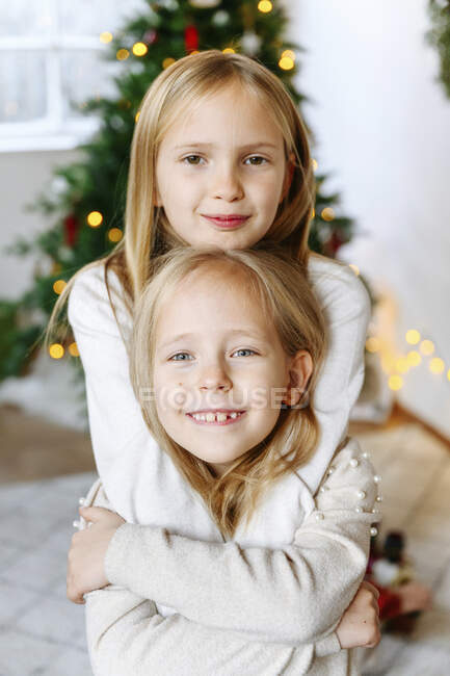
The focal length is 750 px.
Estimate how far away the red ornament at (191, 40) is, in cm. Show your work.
Opposite edges: (190, 24), (192, 52)
Physical size ~ 7.9 cm
Size in the image = sqrt((192 - 190)**2 + (52 - 24)**2) = 28 px
Distance from the camera = focal length * physical size / size in the image = 750 * 7.9 / 28 = 211.6 cm
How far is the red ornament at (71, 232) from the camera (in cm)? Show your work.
Opposite edges: (70, 214), (70, 246)
Physical size ~ 9.9 cm
Size in the image = 246 - 214 = 32 px
Distance from the camera = focal length * physical size / size in the image = 750 * 9.9 / 32 = 232.0 cm
